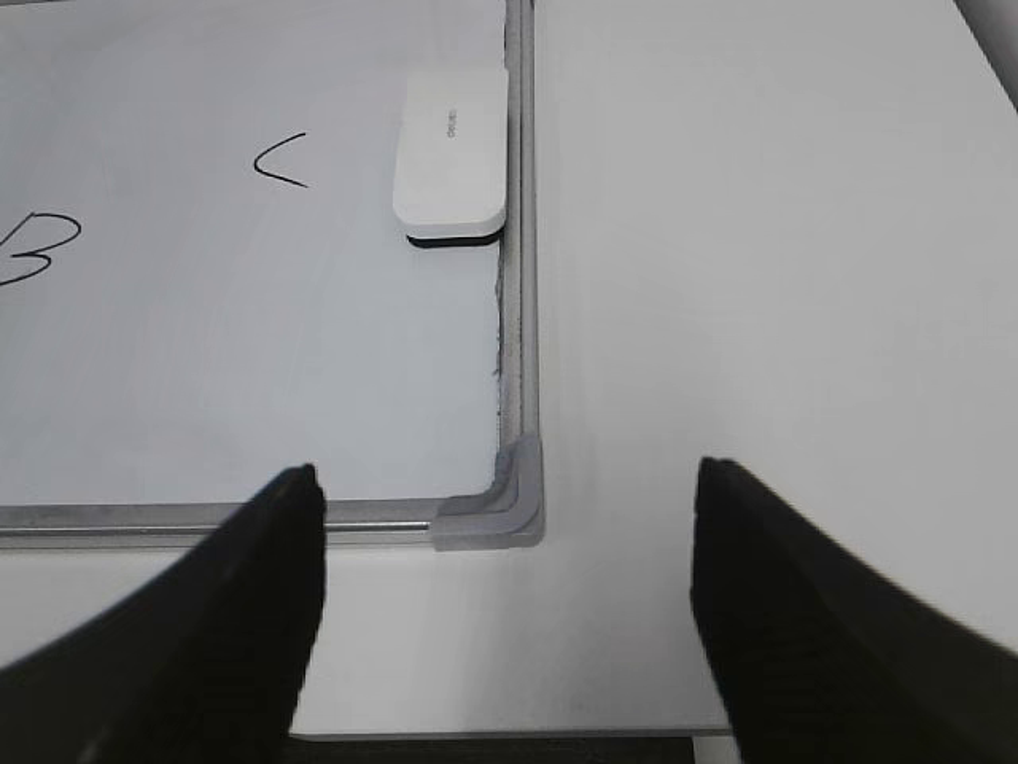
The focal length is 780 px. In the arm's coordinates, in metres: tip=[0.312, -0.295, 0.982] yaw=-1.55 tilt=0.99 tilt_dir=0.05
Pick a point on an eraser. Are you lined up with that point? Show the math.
Eraser: pixel (455, 155)
Spot straight below the gripper: (521, 700)
Offset right in the image ≈ -0.028 m
Offset up in the image ≈ 0.273 m
Image right, in the arm's axes = (cos(yaw), sin(yaw)) = (cos(-1.55), sin(-1.55)) = (0.021, -1.000)
Image up, in the arm's axes = (-sin(yaw), cos(yaw)) = (1.000, 0.021)
Move = offset right × image right + offset up × image up = -0.028 × (0.021, -1.000) + 0.273 × (1.000, 0.021) = (0.272, 0.034) m
Target = tip + move = (0.312, -0.295) + (0.272, 0.034) = (0.584, -0.261) m
Length of the move = √(0.272² + 0.034²) = 0.274 m
Lined up (within 0.02 m)? 0.274 ≥ 0.02, so no
